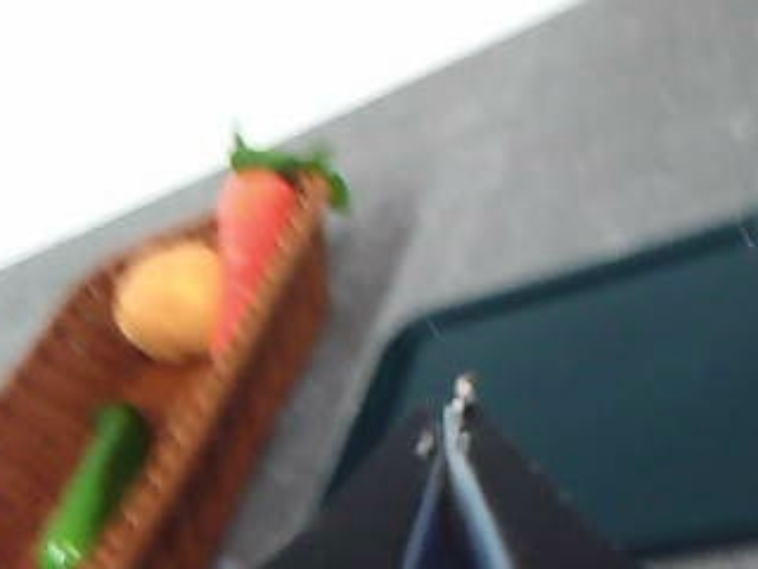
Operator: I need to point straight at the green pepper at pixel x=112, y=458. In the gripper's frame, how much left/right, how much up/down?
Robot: Left: 6.2 inches, down: 8.5 inches
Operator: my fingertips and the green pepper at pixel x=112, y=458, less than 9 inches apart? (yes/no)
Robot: No
